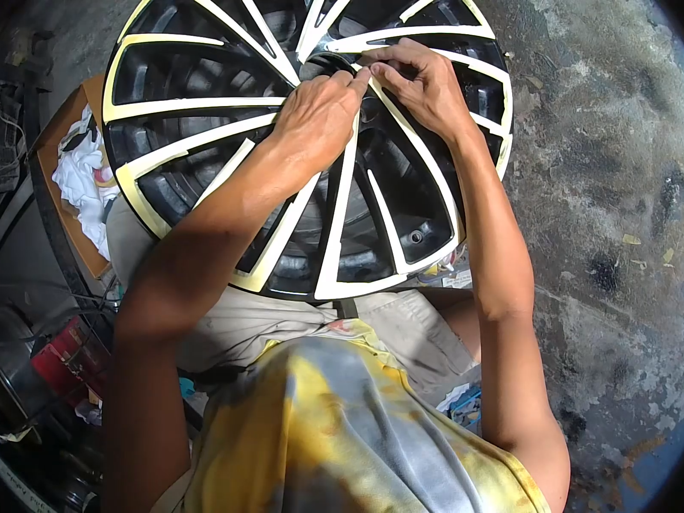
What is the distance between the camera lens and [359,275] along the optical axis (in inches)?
12.45

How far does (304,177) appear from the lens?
0.22m

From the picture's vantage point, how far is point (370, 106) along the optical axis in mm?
325

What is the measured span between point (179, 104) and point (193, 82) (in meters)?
0.28

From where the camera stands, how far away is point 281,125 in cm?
21.2

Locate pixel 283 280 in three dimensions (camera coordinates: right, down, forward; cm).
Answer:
(-6.6, 2.7, 29.7)

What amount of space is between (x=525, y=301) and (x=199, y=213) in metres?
0.36

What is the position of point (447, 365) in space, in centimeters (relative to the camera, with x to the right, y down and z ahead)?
(18.8, 19.4, 41.3)

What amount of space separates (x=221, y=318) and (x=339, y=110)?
0.927ft

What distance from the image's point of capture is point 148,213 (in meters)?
0.21

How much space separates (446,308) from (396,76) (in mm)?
382

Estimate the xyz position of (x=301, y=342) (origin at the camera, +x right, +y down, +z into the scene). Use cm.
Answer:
(-5.8, 12.6, 37.2)

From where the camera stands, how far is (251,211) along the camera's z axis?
0.20 meters

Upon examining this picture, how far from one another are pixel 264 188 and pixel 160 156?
129mm

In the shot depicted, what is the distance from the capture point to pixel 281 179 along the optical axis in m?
0.21

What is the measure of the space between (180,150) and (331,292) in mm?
227

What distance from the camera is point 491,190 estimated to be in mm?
246

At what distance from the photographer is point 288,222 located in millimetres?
270
